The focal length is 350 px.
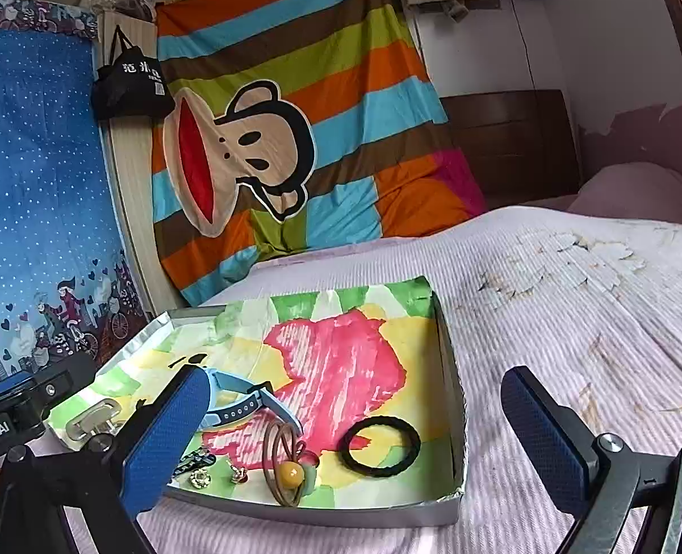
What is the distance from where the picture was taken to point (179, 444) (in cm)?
8.7

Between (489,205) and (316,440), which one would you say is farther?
(489,205)

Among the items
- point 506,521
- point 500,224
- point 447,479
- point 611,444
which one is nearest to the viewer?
point 611,444

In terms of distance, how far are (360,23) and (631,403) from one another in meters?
1.68

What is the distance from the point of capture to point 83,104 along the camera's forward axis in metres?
0.87

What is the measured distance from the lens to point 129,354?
0.35 m

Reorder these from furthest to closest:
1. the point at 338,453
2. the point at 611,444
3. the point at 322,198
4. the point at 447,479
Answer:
the point at 322,198
the point at 338,453
the point at 447,479
the point at 611,444

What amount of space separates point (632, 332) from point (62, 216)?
124.9cm

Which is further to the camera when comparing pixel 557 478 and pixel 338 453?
pixel 338 453

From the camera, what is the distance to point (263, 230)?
4.197ft

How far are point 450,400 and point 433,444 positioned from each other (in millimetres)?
37

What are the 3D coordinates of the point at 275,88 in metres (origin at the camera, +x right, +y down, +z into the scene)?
(-0.304, -0.843, 1.394)

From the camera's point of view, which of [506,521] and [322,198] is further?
[322,198]

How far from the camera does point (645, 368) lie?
162 millimetres

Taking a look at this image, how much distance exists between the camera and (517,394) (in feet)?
0.31

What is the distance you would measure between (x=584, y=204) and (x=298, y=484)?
1.06 meters

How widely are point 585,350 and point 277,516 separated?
0.785ft

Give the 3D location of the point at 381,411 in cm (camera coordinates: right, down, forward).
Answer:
(3.1, 10.3, 25.3)

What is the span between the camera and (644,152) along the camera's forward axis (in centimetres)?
81.6

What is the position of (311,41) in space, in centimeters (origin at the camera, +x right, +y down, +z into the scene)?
(-14.6, -107.5, 133.3)

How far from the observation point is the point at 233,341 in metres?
0.38

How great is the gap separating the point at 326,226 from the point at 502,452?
109.8 cm

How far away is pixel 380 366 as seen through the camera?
30.1 centimetres
